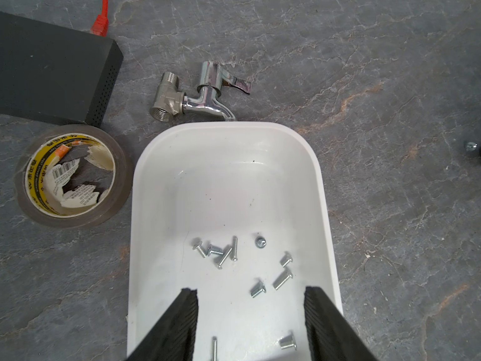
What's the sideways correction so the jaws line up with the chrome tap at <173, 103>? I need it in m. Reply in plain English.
The lateral shift required before the jaws line up with the chrome tap at <173, 103> is 0.083 m to the left.
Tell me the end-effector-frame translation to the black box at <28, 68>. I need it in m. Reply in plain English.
The TCP reaches the black box at <28, 68> after a tool-frame translation of 0.228 m to the left, 0.089 m up and 0.182 m forward.
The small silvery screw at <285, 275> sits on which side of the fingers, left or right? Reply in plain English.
Relative to the gripper, the small silvery screw at <285, 275> is on the right.
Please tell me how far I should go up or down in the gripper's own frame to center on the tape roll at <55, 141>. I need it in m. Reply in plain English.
For the arm to point straight at the tape roll at <55, 141>, its up/down shift in the gripper's own frame is 0.026 m up.
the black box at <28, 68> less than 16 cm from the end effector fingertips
Nope
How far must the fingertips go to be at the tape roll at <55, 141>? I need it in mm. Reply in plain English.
The distance separating the tape roll at <55, 141> from the fingertips is 246 mm.
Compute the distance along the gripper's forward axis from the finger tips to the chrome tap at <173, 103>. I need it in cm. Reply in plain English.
The gripper's remaining advance to be level with the chrome tap at <173, 103> is 18.5 cm.
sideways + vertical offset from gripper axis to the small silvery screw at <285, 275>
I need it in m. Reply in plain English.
In the tool frame, pointing the fingers straight at the small silvery screw at <285, 275> calls for a shift of 0.041 m to the right and 0.098 m down.
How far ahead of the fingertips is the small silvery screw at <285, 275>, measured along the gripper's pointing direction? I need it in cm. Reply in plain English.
The approach depth from the fingertips to the small silvery screw at <285, 275> is about 9.8 cm.
